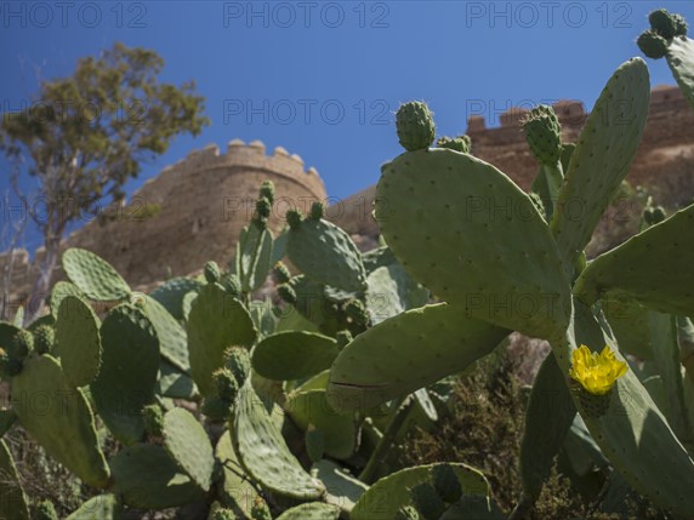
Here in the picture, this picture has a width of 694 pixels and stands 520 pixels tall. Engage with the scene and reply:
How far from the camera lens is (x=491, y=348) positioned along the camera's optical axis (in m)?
1.76

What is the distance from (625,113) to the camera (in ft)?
5.84

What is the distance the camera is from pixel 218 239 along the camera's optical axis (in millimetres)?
19103

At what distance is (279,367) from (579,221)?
1.39 meters

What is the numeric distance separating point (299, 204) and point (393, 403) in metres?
18.0

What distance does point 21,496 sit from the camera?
108 inches

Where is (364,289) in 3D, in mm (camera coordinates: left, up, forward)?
(-70, -117, 2932)

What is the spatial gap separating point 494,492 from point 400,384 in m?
1.21

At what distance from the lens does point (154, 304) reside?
302 cm

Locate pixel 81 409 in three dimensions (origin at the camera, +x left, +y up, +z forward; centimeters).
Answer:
(87, -49, 239)

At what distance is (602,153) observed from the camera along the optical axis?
173 cm

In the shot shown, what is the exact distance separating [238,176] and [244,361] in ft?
61.4

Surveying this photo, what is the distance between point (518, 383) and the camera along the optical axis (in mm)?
3238

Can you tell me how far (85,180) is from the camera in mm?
16056

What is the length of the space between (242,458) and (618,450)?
40.3 inches

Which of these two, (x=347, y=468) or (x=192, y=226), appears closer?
(x=347, y=468)

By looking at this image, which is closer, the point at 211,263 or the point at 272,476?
the point at 272,476

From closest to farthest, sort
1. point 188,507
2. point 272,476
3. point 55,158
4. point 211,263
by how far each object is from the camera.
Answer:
point 272,476, point 188,507, point 211,263, point 55,158

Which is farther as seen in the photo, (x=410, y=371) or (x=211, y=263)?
(x=211, y=263)

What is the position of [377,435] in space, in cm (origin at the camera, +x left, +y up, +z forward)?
(-13, -72, 298)

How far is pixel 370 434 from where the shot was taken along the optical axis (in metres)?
2.99

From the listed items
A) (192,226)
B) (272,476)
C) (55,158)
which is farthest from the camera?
(192,226)

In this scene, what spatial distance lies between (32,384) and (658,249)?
79.7 inches
